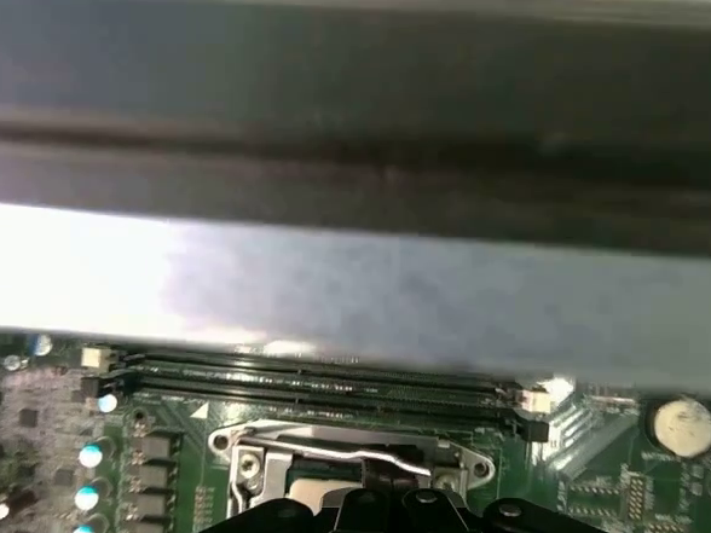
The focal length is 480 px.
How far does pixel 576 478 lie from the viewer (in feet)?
0.549

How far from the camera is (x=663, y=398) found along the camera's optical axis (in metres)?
0.164

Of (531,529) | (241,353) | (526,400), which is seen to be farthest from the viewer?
(241,353)

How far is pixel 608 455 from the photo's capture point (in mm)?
167

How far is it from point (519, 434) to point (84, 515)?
0.163 meters

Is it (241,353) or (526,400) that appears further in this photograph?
(241,353)

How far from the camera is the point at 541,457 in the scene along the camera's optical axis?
16.9cm

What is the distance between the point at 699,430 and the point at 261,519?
5.95 inches

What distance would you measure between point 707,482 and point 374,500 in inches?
5.34

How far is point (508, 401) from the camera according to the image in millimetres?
163

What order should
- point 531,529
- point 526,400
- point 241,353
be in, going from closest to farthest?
point 531,529 → point 526,400 → point 241,353

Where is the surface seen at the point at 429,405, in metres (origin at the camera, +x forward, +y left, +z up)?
(0.170, -0.027, -0.050)

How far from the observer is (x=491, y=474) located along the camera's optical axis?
16.8cm

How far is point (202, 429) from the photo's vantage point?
176 mm

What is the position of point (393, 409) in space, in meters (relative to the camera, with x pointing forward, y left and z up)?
(0.171, -0.014, -0.051)

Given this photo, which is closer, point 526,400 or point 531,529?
point 531,529

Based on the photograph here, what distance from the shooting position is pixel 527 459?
16.9 centimetres

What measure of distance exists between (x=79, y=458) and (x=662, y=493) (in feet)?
0.704

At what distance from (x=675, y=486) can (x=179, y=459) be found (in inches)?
7.09

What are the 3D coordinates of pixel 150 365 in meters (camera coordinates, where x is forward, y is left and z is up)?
(0.176, 0.076, -0.037)

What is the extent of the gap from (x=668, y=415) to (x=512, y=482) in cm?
5.9

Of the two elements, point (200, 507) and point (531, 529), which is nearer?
point (531, 529)

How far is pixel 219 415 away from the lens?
17.6cm
